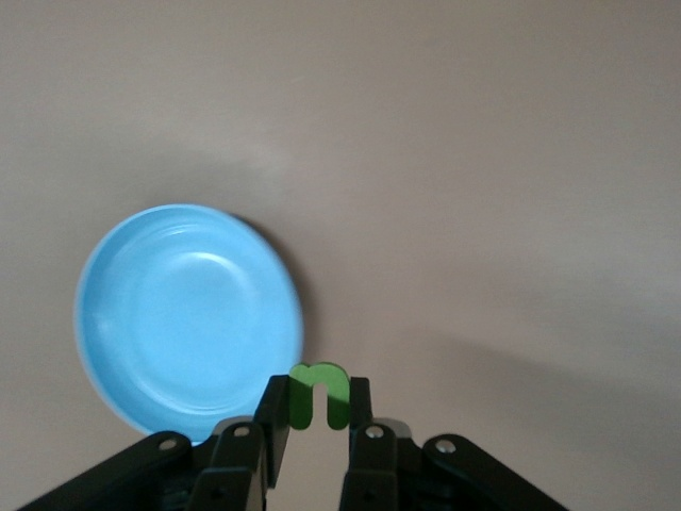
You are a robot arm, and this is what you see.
The point at x=558, y=376 and the blue plate located at x=159, y=309 differ in depth, and the closer of them is the point at x=558, y=376.
Along the camera's viewing axis, the point at x=194, y=68 is 342 millimetres out.
The camera depth at the point at x=185, y=29 is 341 millimetres.
As the crow flies, the blue plate located at x=159, y=309 to the point at x=194, y=68 is 207 millimetres.
The camera's distance to the point at x=318, y=348 comes out to 341 millimetres.
The z-distance from the camera to the point at x=518, y=463 is 320 millimetres.
From the viewpoint of this photo, the point at x=457, y=409 is 325 millimetres away.
The distance of the point at x=457, y=409 from the point at x=558, y=376 is about 80 millimetres.
